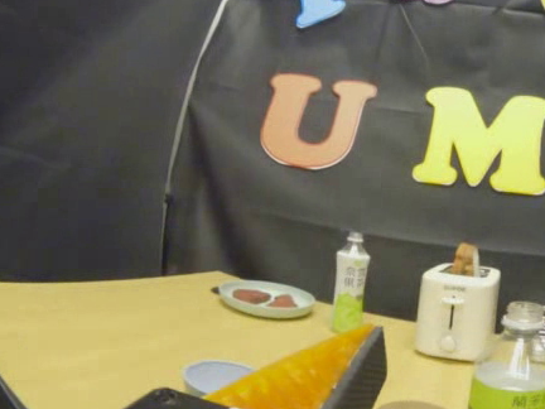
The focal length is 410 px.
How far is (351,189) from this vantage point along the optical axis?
989mm

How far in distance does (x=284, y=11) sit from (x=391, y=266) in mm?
958

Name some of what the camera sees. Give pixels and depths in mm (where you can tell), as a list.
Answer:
- desk [78, 335]
- green-labelled juice bottle [506, 400]: 198 mm

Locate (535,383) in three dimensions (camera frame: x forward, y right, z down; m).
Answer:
(0.193, 0.144, 0.136)

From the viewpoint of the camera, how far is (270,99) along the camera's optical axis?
1.16 metres

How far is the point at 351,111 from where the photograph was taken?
1.02 metres

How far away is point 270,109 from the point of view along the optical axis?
1.15 metres

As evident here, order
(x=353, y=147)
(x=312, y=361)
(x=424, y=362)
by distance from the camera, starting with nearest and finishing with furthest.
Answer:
(x=312, y=361) → (x=424, y=362) → (x=353, y=147)

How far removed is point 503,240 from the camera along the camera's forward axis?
78.3 centimetres

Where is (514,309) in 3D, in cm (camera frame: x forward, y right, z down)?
(21.9, 14.6, 8.2)

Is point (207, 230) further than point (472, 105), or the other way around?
point (207, 230)

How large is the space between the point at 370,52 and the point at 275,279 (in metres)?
0.74

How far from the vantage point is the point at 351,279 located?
708mm

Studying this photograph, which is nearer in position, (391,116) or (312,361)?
(312,361)

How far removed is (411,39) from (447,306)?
0.81 metres

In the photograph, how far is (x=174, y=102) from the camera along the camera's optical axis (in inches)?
49.32

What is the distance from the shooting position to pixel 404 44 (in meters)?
0.98

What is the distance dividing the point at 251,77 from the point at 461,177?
0.72 metres
